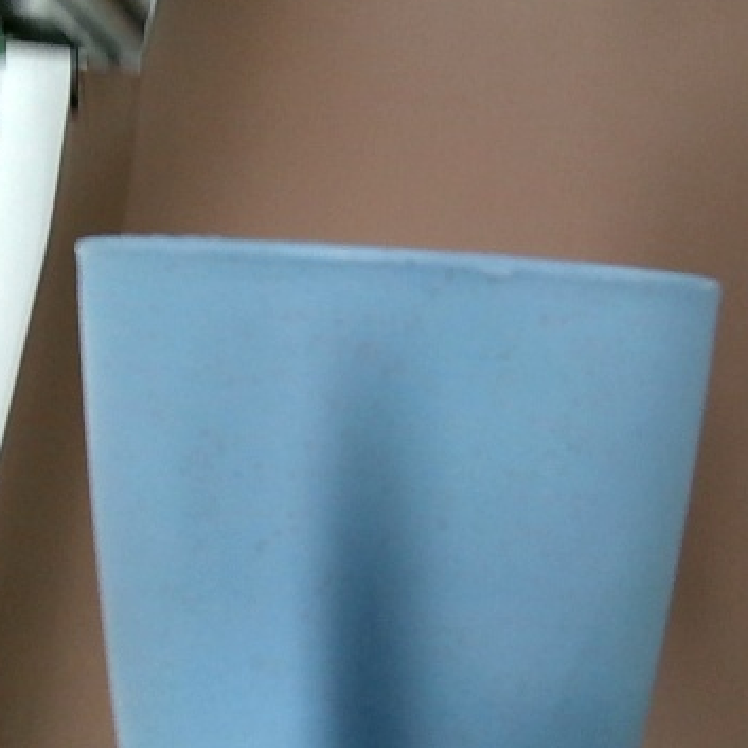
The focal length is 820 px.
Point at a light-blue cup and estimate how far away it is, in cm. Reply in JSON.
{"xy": [390, 473], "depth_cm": 7.0}
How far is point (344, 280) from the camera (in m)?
0.066
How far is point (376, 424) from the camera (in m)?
0.069
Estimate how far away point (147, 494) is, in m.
0.076
